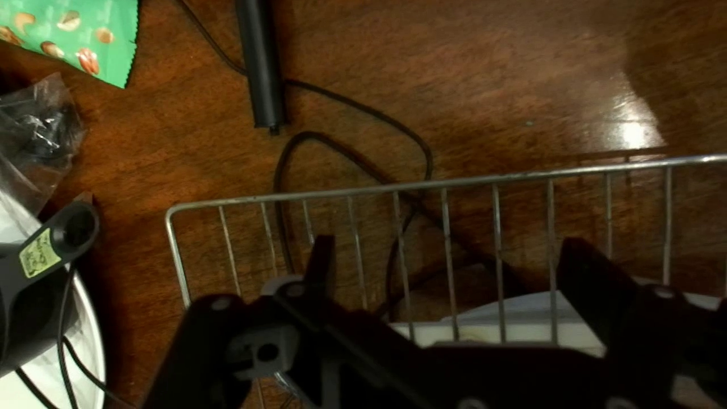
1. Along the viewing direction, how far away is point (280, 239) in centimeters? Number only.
24.3
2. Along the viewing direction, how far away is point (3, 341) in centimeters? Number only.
21.3
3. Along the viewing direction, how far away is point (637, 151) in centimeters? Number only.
20.0
